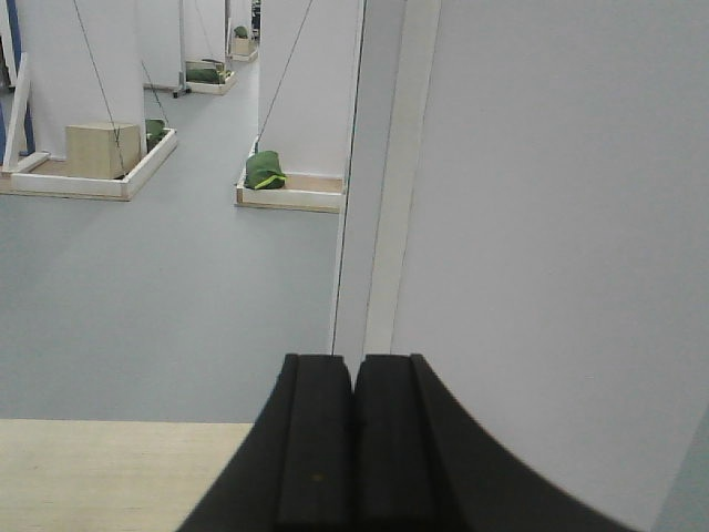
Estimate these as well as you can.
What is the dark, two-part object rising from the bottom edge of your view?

Your gripper's fingers

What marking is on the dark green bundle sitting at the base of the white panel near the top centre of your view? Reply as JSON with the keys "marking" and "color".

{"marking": "stripe", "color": "yellow-green"}

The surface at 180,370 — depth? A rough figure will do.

1.9 m

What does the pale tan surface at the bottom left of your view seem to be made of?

Light wood

